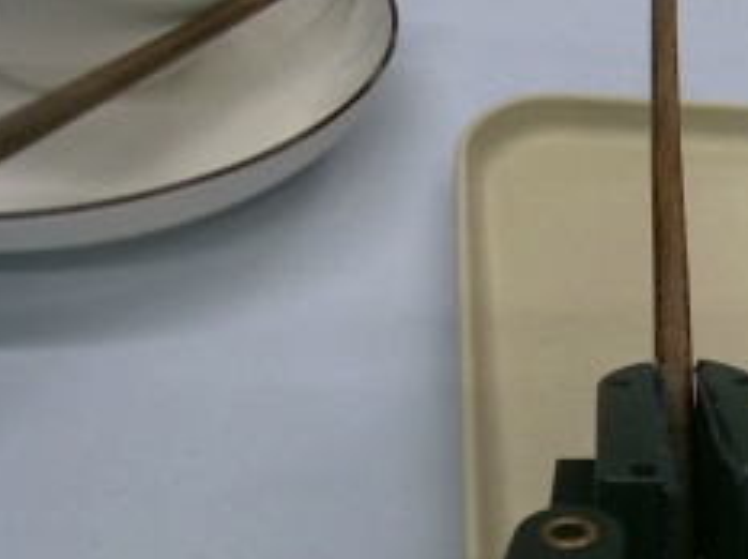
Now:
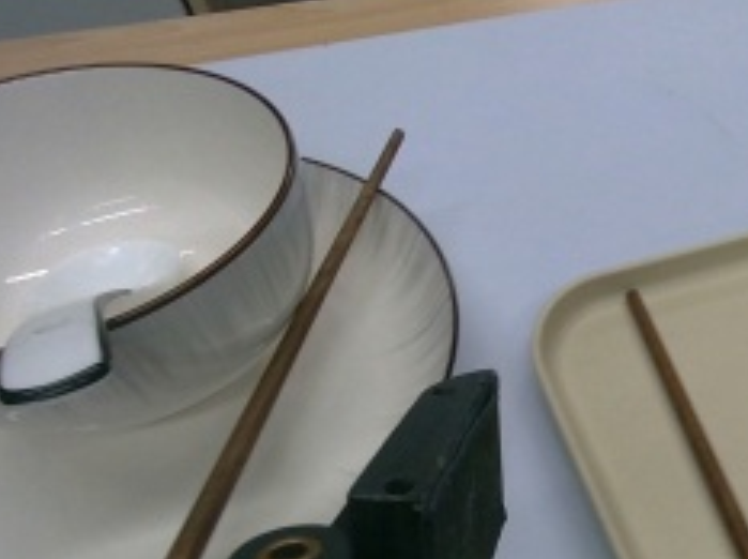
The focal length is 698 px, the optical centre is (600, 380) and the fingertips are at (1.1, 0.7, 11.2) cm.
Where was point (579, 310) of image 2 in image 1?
[532, 128]
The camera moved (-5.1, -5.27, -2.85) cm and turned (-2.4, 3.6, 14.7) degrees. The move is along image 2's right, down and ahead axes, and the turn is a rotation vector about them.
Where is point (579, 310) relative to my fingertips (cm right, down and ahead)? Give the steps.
Same point in image 1: (532, 128)
Lens distortion: small
With the camera's turn undone = (532, 128) rotated by (2.4, -3.6, -14.7) degrees = (419, 124)
Disparity in y = 124 − 310 = -186 px
Pixels from centre = 124 − 380 = -256 px
Depth = (focal length × move down − pixels from centre × move ahead) ÷ disparity = (698 × (-5.27) − (-256) × (-2.85)) ÷ (-186) = (-3678.46 − 729.6) ÷ (-186) = -4408.06 ÷ (-186) = 23.7 cm
Right of the camera = (x − centre x) × depth ÷ focal length = (579 − 600) × 23.7 ÷ 698 = -0.7 cm
Down from the camera = (y − centre y) × depth ÷ focal length = (310 − 380) × 23.7 ÷ 698 = -2.4 cm
Offset = (right, down, depth) − fingertips = (-0.7, -2.4, 23.7) − (1.1, 0.7, 11.2) = (-1.8, -3.1, 12.5) cm
Would closing now pinch that exact spot? no
